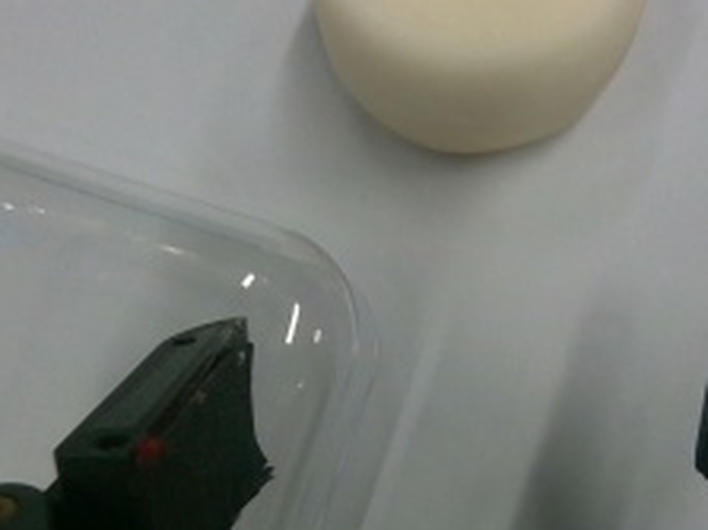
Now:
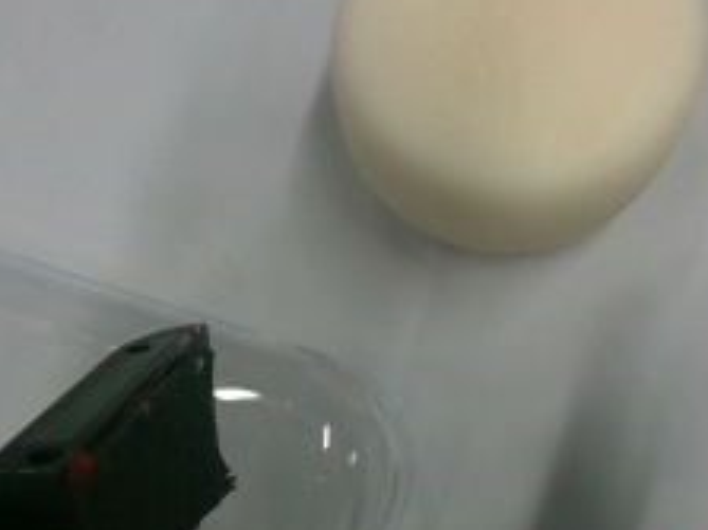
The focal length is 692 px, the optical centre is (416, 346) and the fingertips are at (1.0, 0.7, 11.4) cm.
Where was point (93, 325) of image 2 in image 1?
[98, 214]
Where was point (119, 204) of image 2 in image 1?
[125, 102]
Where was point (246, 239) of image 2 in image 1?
[241, 135]
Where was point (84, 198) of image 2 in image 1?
[91, 96]
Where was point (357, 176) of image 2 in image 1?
[334, 76]
